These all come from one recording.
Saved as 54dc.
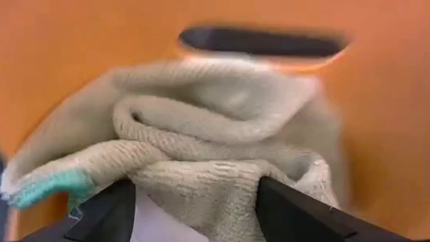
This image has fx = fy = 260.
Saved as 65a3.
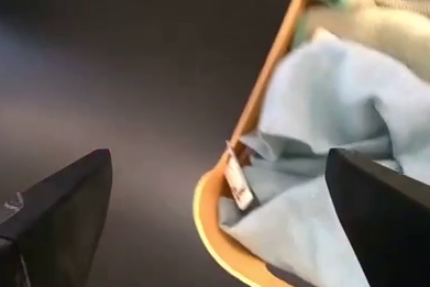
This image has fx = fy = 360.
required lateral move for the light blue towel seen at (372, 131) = right
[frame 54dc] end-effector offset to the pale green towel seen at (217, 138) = right by 1 cm, up by 2 cm and forward by 0 cm
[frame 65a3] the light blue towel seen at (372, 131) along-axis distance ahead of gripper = 11 cm
